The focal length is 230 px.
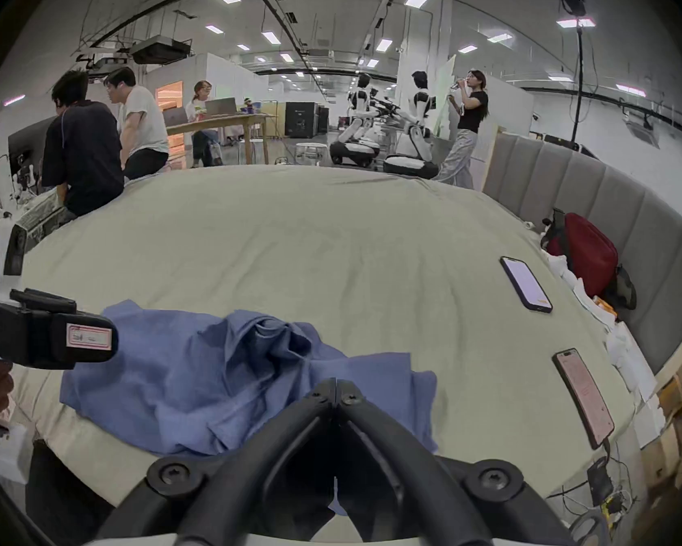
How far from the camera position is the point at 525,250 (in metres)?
0.502

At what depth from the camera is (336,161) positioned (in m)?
3.386

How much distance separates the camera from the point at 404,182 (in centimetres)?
87.9

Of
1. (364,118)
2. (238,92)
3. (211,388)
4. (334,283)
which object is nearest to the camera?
(211,388)

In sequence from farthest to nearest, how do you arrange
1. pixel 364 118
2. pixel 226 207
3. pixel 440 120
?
pixel 364 118 → pixel 440 120 → pixel 226 207

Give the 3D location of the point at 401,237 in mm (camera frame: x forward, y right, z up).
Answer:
(459, 124, 73)

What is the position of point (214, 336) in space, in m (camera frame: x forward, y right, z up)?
(0.179, -0.112, -0.055)

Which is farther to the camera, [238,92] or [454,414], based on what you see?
[238,92]

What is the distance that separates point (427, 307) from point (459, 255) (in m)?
0.198

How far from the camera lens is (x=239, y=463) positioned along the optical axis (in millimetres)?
44

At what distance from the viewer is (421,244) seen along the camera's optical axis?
17.63 inches

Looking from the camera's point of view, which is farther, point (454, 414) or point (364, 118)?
point (364, 118)

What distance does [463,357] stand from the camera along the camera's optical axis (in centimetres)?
23.6

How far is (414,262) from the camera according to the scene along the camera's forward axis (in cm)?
38.8

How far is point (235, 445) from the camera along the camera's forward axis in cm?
12.1

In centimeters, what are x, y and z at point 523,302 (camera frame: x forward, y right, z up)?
(32.7, 32.6, -5.1)

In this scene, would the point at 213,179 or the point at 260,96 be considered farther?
the point at 260,96

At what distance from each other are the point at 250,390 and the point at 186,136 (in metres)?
7.430

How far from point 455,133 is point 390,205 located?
9.785ft

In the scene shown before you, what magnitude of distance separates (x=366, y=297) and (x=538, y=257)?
20.85 inches

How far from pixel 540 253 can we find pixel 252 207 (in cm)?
78.8

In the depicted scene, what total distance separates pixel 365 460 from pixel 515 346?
1.004ft

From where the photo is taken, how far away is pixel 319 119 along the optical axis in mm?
6426
